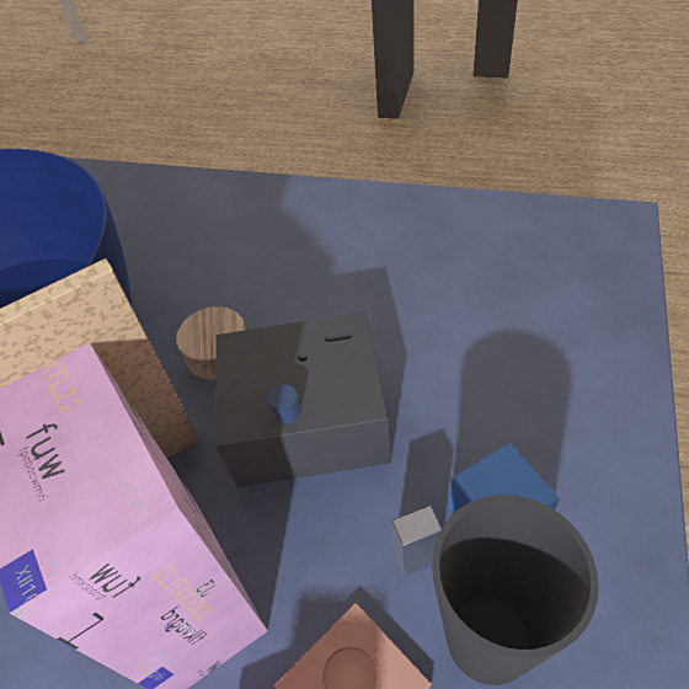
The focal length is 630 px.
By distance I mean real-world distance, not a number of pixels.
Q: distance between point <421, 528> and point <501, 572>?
1.8 inches
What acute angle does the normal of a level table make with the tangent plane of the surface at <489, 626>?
90°
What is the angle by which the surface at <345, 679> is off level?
0°
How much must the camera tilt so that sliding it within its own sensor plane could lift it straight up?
52°
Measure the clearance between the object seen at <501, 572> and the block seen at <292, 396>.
3.6 inches
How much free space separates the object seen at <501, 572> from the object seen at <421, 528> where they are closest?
0.8 inches
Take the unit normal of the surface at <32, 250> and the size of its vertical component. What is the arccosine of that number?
74°
